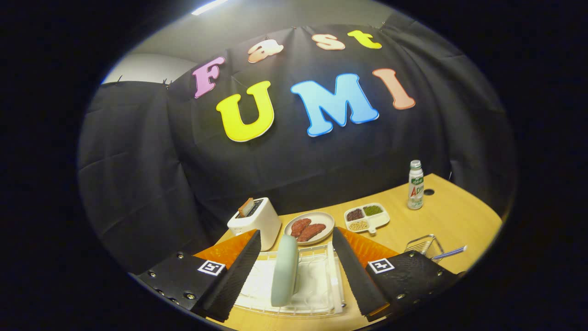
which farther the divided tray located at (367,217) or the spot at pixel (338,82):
spot at pixel (338,82)
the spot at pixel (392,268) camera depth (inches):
2.3
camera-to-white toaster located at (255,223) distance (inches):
17.9
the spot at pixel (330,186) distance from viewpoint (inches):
28.4
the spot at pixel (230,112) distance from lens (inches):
27.2
